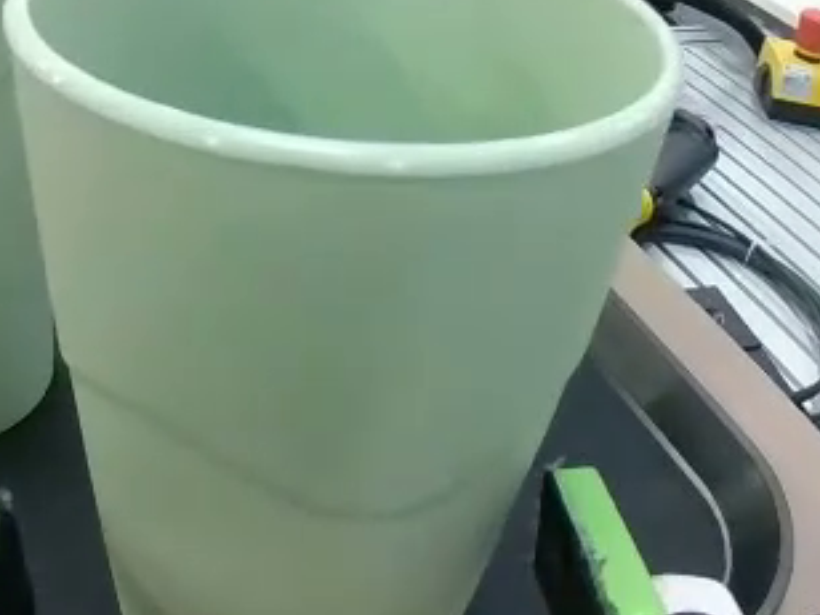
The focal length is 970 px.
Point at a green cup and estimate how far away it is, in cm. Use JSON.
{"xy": [328, 280], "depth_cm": 9.2}
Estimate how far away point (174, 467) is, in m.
0.12
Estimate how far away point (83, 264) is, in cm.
10.6
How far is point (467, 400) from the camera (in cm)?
10.5
